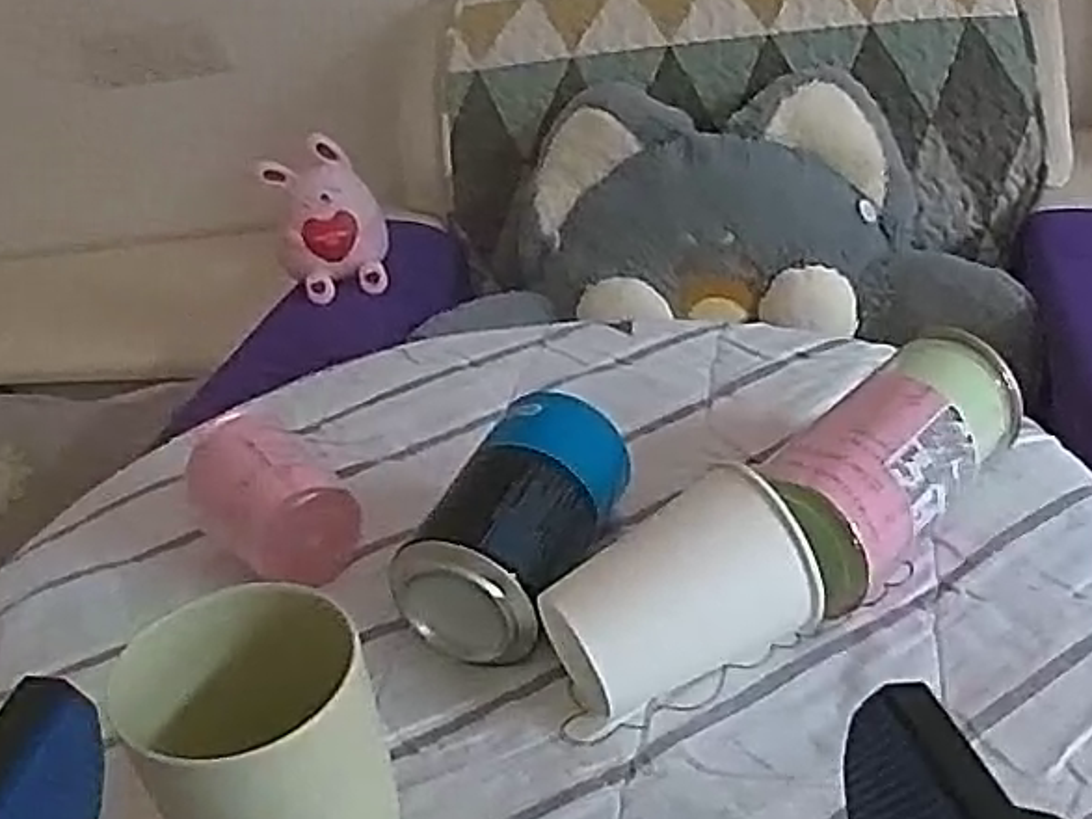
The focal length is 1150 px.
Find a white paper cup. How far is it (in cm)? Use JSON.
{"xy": [700, 589], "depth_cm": 39.9}
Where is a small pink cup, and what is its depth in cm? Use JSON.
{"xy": [266, 497], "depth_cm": 50.4}
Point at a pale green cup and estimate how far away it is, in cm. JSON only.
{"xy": [257, 808], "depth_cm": 30.5}
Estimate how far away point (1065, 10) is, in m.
1.189
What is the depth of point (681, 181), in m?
1.105
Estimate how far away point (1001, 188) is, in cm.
109.3
